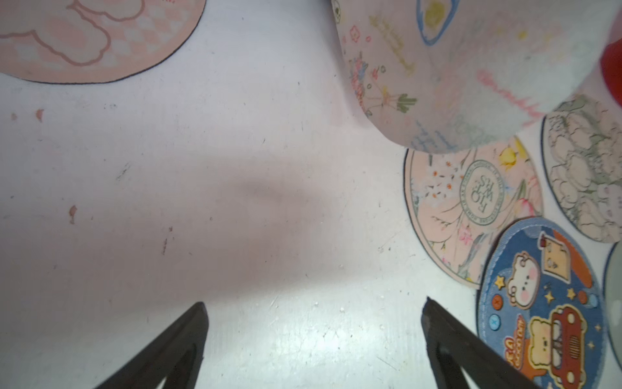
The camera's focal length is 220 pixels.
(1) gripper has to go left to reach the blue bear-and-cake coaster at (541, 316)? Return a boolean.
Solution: false
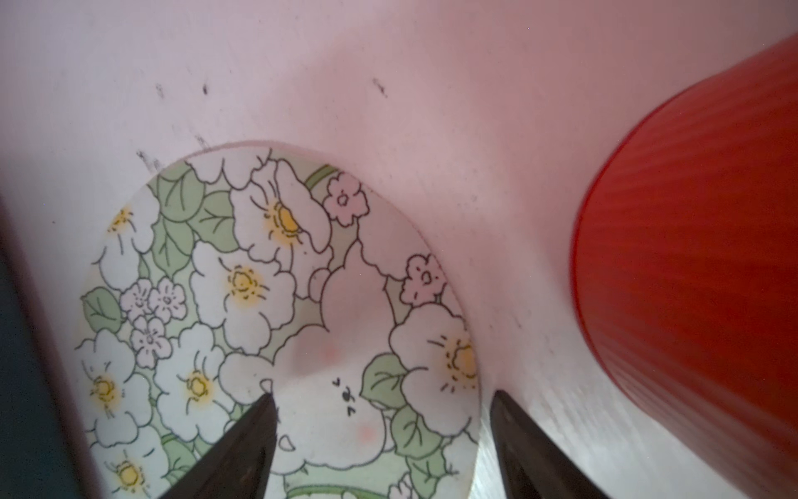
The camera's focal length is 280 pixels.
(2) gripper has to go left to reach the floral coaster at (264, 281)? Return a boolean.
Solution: true
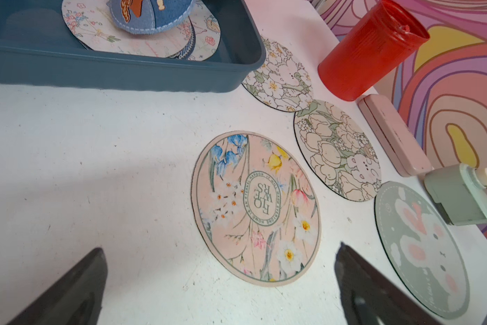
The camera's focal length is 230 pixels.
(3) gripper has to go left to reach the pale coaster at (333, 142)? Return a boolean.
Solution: false
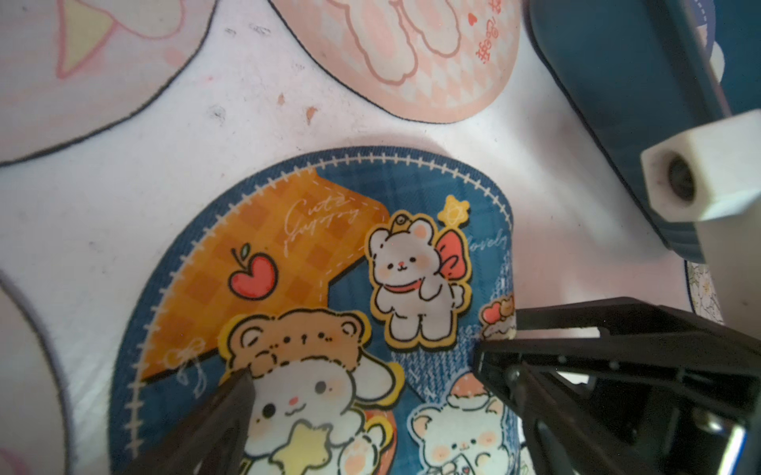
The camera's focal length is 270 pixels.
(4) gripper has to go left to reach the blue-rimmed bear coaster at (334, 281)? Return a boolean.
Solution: true
